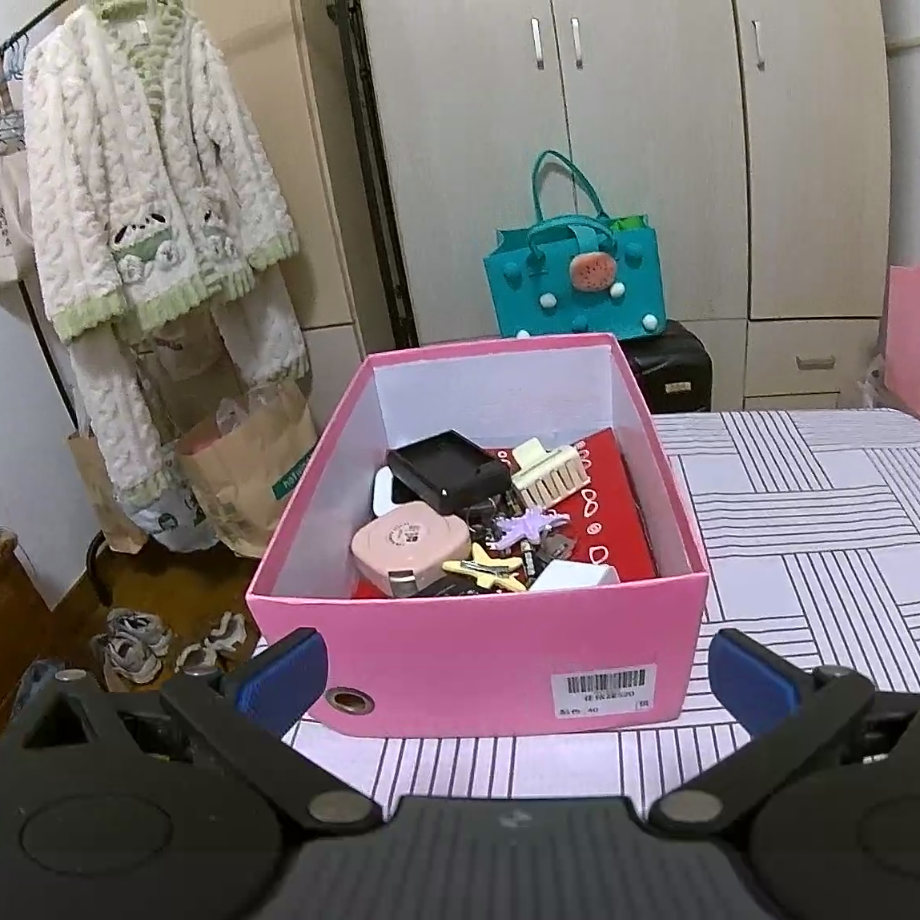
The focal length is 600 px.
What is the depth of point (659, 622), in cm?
25.0
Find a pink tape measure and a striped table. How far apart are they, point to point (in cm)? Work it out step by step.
Pink tape measure: at (408, 545), depth ≈ 39.3 cm
Striped table: at (865, 545), depth ≈ 39.3 cm
Gap in the image plane ≈ 33.5 cm
Depth gap = 39.3 - 39.3 = 0.0 cm
Total distance = √(gap in the image plane² + depth gap²) = √(33.5² + 0.0²) = 33.5 cm
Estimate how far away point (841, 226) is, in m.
1.047
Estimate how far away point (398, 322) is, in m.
1.226
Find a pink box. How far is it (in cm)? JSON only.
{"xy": [504, 649], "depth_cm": 25.9}
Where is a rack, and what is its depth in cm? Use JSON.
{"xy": [43, 344], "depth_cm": 118.3}
